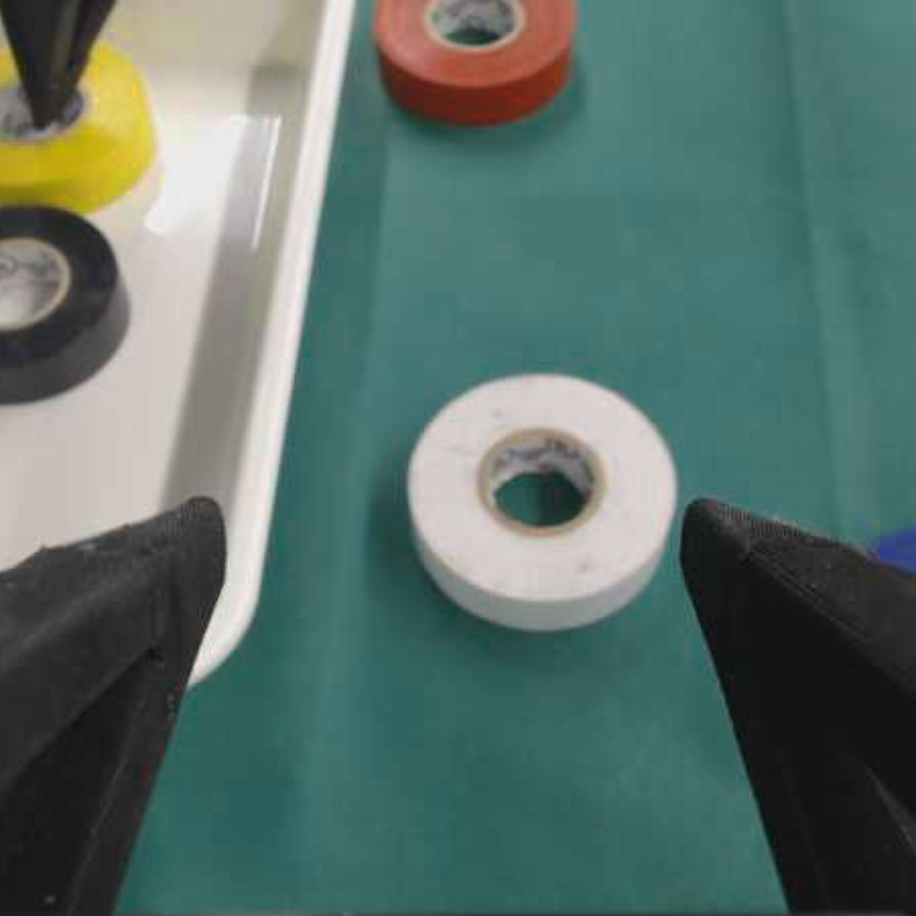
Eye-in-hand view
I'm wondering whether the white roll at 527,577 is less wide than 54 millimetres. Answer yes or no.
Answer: No.
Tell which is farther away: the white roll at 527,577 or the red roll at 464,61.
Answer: red roll
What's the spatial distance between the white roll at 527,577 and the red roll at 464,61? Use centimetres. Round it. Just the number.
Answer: 21
